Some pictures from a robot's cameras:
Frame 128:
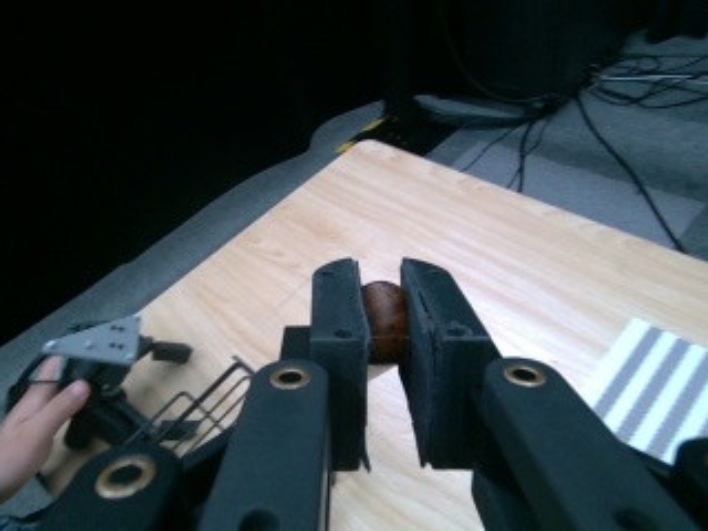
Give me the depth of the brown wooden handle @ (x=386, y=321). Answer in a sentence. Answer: The brown wooden handle @ (x=386, y=321) sits about 0.10 m away.
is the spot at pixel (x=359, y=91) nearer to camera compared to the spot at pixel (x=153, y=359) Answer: no
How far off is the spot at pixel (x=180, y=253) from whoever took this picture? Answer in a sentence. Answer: It's about 1.54 m away.
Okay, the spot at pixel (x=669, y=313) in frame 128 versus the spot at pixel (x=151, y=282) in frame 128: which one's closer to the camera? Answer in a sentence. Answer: That's the spot at pixel (x=669, y=313) in frame 128.
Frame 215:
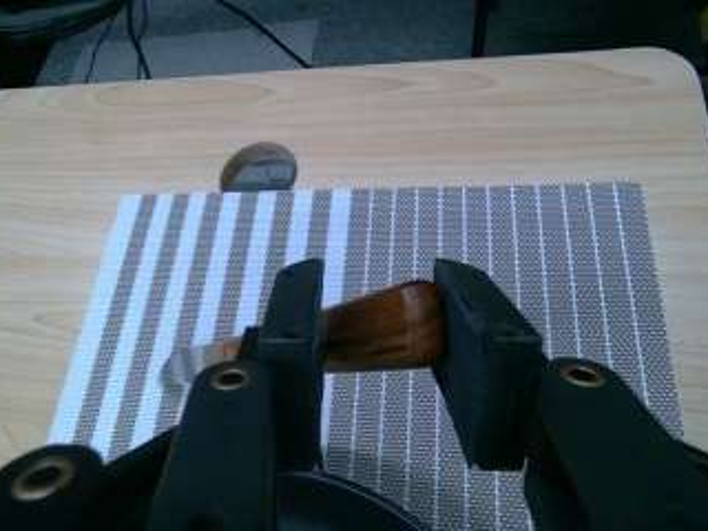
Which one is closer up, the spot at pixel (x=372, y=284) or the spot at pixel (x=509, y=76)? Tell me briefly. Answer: Should be the spot at pixel (x=372, y=284).
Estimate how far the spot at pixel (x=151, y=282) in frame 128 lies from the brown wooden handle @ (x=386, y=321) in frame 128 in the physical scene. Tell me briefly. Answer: About 1.53 m, straight-line.
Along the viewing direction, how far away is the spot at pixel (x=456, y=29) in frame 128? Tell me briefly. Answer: Close to 1.63 m.
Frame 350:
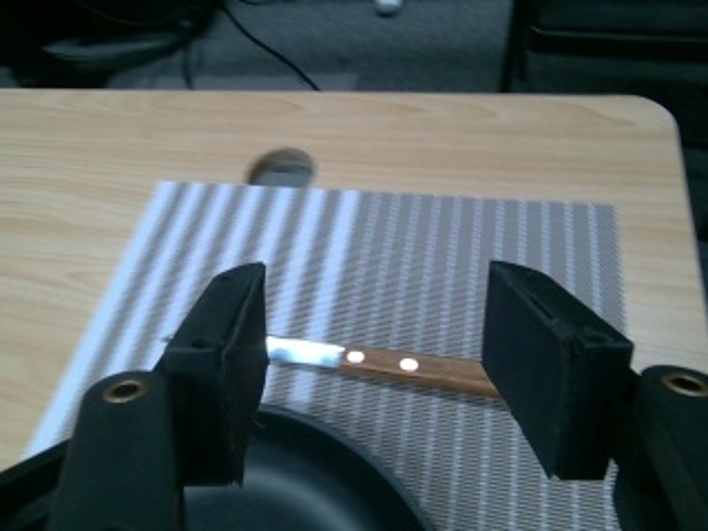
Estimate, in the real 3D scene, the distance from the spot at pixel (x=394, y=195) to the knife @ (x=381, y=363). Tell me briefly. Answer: Estimated: 0.12 m.
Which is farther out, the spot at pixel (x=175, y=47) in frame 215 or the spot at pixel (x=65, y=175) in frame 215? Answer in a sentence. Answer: The spot at pixel (x=175, y=47) in frame 215 lies farther out.
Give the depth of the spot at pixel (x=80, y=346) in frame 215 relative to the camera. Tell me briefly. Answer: Close to 0.27 m.
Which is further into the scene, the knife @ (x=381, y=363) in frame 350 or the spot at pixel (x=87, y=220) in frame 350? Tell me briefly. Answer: Looks like the spot at pixel (x=87, y=220) in frame 350.
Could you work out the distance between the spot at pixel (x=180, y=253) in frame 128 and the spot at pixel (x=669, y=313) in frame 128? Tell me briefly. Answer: roughly 1.39 m
